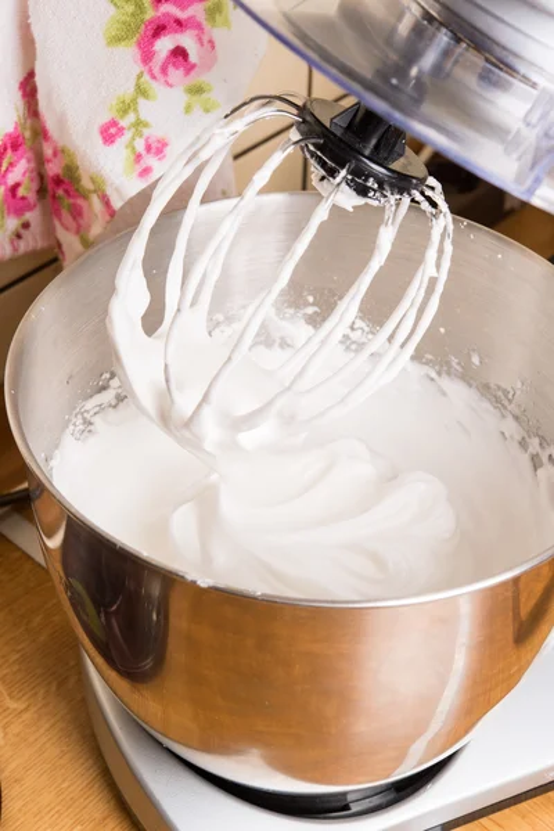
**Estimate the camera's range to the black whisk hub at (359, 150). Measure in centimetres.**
It's 56.1 centimetres away.

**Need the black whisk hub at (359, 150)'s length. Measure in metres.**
Estimated 0.053 metres.

